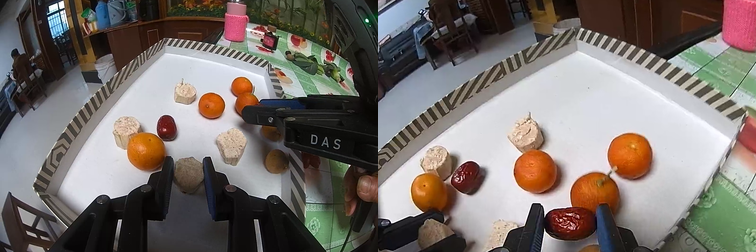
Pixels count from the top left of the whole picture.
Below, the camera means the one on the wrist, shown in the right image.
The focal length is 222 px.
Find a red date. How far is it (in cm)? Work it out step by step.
Position in the image: (571, 223)
Opposite edges: (570, 207), (570, 241)
Size in pixels = 241 − 207 = 34 px
Real size ≈ 1.8 cm
Depth = focal length × real size ÷ size in pixels = 222 × 1.8 ÷ 34 = 11.8 cm
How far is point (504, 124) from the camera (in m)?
0.213
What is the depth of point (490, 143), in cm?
20.1
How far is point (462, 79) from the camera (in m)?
2.210
